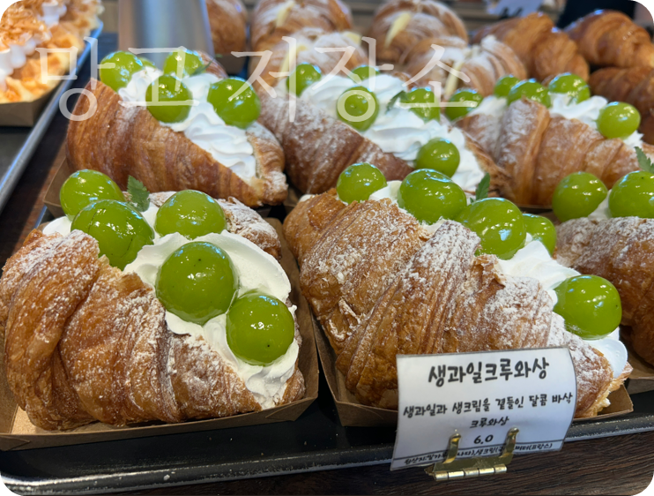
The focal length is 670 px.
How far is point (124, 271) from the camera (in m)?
0.24
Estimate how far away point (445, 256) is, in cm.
23.8
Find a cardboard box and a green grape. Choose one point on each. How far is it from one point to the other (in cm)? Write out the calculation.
Cardboard box: pixel (389, 417), depth: about 24.3 cm
Green grape: pixel (197, 282), depth: about 23.0 cm
Offset across the image: about 8.3 cm
Depth offset = 24.3 - 23.0 = 1.3 cm
Total distance = sqrt(offset across the image^2 + depth offset^2) = sqrt(8.3^2 + 1.3^2) = 8.4 cm
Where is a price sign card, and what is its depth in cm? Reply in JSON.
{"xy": [482, 402], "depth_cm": 20.5}
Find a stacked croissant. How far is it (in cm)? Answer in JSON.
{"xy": [421, 296], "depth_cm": 23.4}
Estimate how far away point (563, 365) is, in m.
0.21
